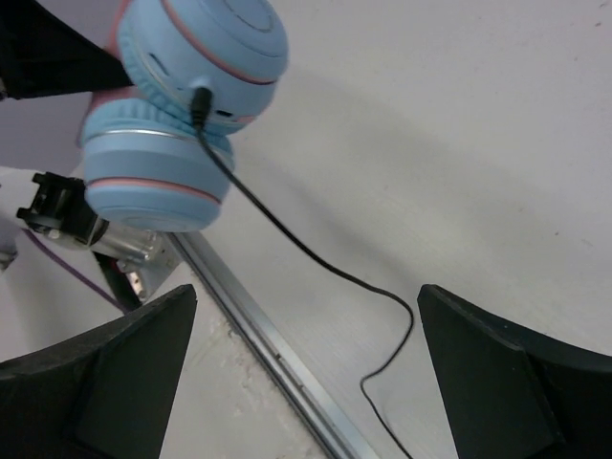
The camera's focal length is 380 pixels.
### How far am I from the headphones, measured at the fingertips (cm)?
Roughly 9.3cm.

